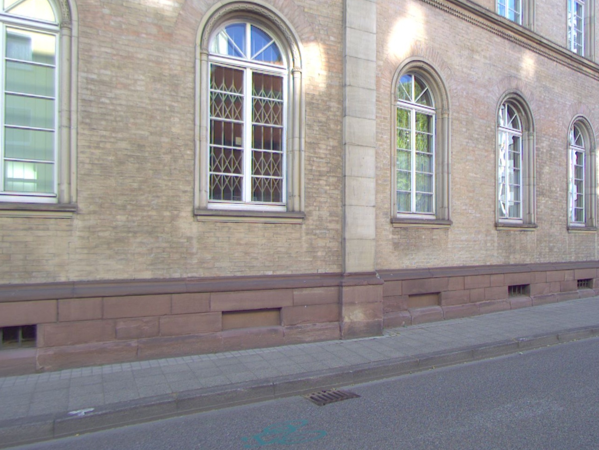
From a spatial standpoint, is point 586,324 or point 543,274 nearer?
point 586,324

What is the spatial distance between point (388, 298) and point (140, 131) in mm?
4518

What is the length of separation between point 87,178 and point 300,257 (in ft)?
9.43

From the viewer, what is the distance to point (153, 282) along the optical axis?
5895 millimetres

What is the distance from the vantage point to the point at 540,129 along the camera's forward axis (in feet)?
34.0

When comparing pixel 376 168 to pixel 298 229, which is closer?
pixel 298 229

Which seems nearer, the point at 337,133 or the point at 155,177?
the point at 155,177

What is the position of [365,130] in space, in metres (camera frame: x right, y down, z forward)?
(1.03, -1.40, 6.99)

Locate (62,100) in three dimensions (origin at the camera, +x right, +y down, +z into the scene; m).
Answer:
(-2.72, -1.37, 5.60)

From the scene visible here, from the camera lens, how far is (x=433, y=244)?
328 inches

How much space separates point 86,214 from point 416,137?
5929 mm

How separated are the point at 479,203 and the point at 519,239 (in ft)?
5.23

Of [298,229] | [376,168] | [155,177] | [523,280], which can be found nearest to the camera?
[155,177]

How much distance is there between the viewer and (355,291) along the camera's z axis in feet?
22.4

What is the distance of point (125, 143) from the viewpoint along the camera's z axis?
581 cm

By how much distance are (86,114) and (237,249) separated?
2.38 m

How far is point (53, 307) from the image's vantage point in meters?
5.40

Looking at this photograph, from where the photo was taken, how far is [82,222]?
5658mm

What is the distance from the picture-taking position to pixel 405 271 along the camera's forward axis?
25.8 feet

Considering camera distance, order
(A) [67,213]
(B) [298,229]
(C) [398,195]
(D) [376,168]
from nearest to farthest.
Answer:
(A) [67,213]
(B) [298,229]
(D) [376,168]
(C) [398,195]

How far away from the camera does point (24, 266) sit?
17.8ft

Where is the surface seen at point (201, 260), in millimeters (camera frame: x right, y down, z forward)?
(-1273, 455, 6172)

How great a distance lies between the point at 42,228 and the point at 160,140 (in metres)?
1.63
